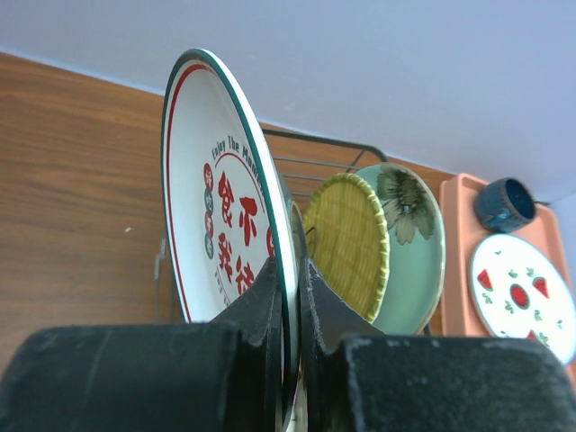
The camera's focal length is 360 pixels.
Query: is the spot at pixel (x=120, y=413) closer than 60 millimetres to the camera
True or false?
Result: true
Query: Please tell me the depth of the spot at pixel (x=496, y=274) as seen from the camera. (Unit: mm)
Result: 542
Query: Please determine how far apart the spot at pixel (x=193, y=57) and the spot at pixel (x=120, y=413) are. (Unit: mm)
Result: 176
